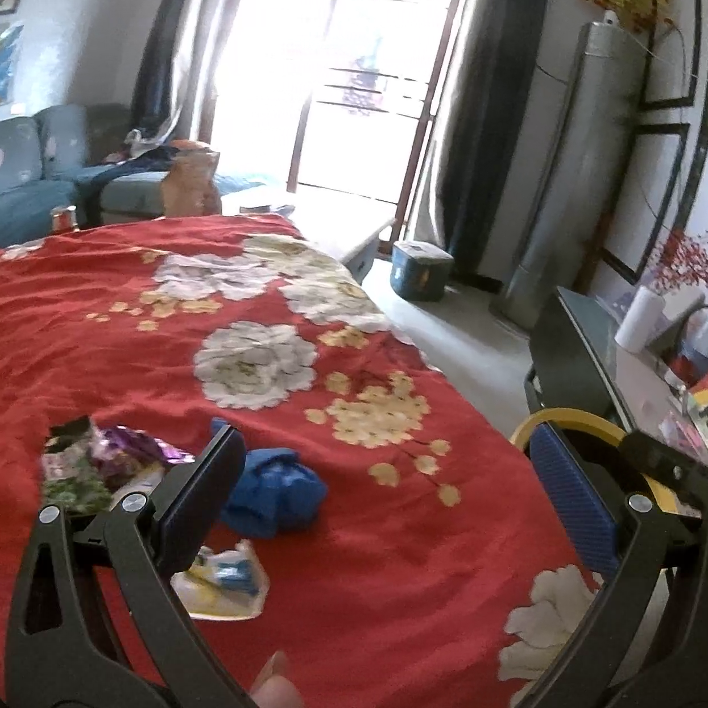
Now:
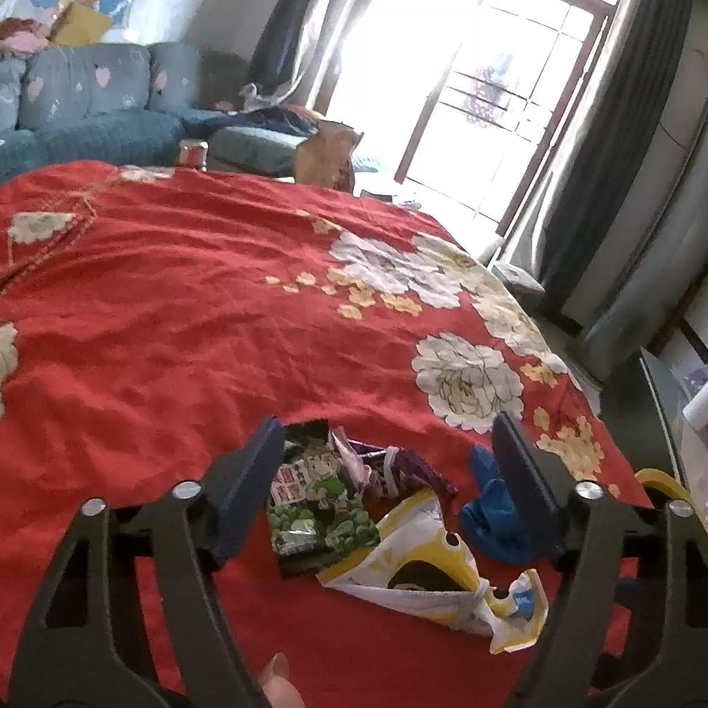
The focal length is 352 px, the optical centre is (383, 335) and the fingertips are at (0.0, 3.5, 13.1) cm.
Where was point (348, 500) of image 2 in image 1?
[90, 473]
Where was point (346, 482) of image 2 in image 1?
[89, 460]
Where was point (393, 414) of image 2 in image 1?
[161, 405]
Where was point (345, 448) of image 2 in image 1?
[94, 434]
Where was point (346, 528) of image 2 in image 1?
[90, 496]
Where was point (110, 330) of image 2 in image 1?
out of view
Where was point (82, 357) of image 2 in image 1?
out of view
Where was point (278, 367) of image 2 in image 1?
[80, 384]
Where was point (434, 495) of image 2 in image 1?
[156, 467]
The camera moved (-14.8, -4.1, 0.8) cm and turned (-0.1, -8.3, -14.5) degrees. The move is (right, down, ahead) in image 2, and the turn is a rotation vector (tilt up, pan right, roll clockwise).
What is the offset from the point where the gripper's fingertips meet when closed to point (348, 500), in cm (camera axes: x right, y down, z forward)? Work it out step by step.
Match in image 1: (90, 473)
Lens distortion: too large to triangulate
Depth by eye ≈ 15.6 cm
Right of the camera ≈ -1.7 cm
Down from the camera ≈ 8.0 cm
From the fingertips = (right, down, depth) - fingertips = (-1.7, 8.0, 15.6) - (0.0, 3.5, 13.1) = (-1.7, 4.5, 2.5) cm
Between the fingers? no
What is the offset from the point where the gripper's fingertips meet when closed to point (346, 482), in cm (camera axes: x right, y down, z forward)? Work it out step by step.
Match in image 1: (89, 460)
Lens distortion: too large to triangulate
Depth by eye ≈ 16.2 cm
Right of the camera ≈ -1.9 cm
Down from the camera ≈ 7.3 cm
From the fingertips = (right, down, depth) - fingertips = (-1.9, 7.3, 16.2) - (0.0, 3.5, 13.1) = (-1.9, 3.8, 3.1) cm
Between the fingers? no
